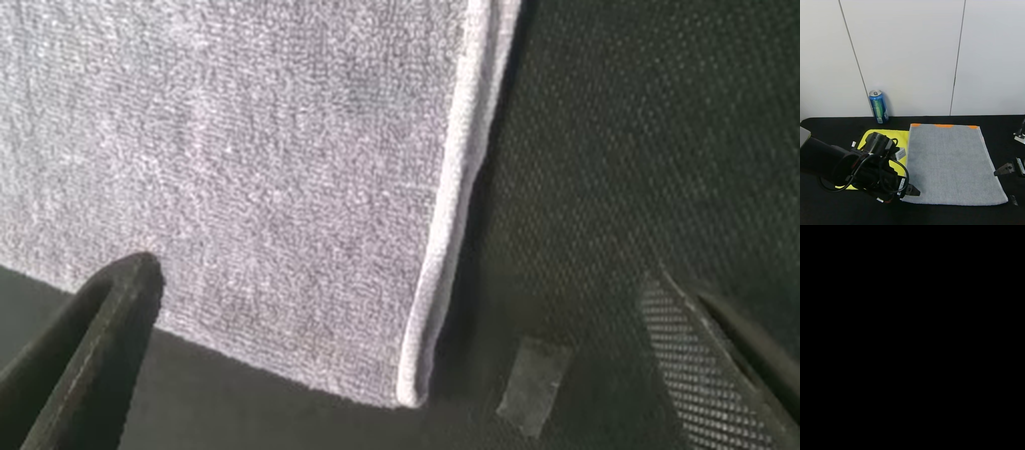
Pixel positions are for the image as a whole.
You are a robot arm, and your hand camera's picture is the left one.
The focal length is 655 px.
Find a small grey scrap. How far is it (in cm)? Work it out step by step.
Position in the image: (534, 384)
Edge pixels: (509, 377), (555, 394)
Apparent size = sqrt((555 - 509)^2 + (394 - 377)^2) = 49 px
Physical size ≈ 1.3 cm
Depth = focal length * physical size / apparent size = 655 * 1.3 / 49 = 17.4 cm
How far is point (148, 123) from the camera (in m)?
0.20
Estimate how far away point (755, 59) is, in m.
0.14
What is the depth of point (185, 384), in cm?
24.8
